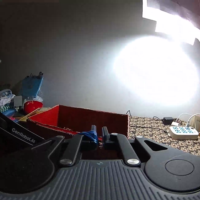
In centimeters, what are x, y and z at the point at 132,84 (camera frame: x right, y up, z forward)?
(20.6, 9.9, 71.4)

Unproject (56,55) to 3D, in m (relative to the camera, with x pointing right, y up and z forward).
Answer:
(-0.337, 0.347, 0.803)

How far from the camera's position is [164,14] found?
0.36 m

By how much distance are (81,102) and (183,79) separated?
749 millimetres

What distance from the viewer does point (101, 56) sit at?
28.76 inches

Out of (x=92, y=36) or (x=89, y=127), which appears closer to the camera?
(x=89, y=127)

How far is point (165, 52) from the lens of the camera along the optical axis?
615 mm

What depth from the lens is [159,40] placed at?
2.006 feet

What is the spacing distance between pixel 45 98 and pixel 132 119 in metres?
0.69

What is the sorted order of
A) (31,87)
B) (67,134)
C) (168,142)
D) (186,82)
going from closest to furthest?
(67,134)
(168,142)
(186,82)
(31,87)

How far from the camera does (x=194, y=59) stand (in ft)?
1.83

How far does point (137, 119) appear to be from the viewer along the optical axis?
0.68m

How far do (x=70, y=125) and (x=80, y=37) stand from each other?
2.074 ft

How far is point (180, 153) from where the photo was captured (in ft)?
0.18

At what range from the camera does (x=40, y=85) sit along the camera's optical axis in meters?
0.80

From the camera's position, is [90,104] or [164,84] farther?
[90,104]

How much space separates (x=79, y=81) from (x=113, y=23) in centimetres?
49.0

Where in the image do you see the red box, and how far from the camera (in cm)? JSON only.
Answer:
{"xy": [85, 117], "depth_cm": 43.2}
